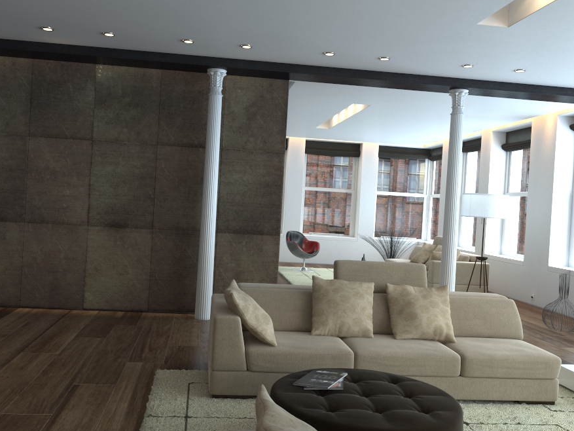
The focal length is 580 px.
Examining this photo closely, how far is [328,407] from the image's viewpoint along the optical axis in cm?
301

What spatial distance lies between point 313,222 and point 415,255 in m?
3.12

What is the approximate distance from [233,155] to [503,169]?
6.30 m

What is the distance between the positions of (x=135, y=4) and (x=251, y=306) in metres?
2.73

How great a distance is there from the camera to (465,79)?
6.94m

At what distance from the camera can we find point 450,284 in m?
7.10

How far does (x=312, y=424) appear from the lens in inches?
111

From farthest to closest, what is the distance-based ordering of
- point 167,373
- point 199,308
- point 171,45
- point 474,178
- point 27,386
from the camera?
point 474,178
point 199,308
point 171,45
point 167,373
point 27,386

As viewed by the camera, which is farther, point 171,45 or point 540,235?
point 540,235

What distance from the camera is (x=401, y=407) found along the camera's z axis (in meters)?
3.05

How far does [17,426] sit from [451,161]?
552 cm

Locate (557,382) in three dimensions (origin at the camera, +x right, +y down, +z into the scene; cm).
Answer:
(198, 123, 434)

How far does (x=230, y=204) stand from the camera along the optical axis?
7.01 metres

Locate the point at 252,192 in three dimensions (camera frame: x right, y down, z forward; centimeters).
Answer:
(-42, -27, 704)

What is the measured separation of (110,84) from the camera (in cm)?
677

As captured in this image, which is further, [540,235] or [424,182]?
[424,182]

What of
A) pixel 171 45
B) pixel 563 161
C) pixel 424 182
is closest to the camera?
pixel 171 45

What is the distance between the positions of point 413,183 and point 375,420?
12.4m

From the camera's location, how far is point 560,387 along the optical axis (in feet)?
15.8

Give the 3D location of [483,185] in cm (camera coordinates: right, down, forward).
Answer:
(378, -59, 1130)

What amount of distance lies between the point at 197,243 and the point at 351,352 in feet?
10.8

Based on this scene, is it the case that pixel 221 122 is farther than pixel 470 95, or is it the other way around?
pixel 470 95

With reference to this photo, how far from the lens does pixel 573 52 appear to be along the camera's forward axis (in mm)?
5650
